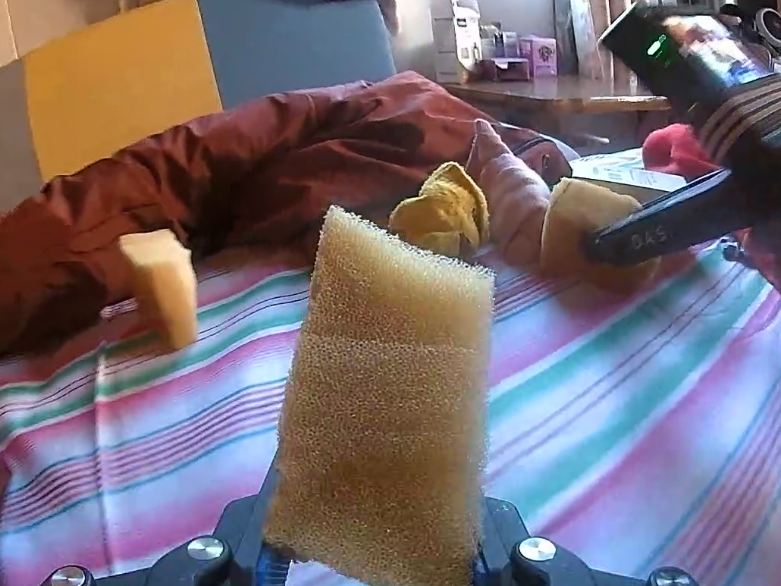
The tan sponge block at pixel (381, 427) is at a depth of 8.6 centimetres.
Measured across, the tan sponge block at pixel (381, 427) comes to 3.9 centimetres.
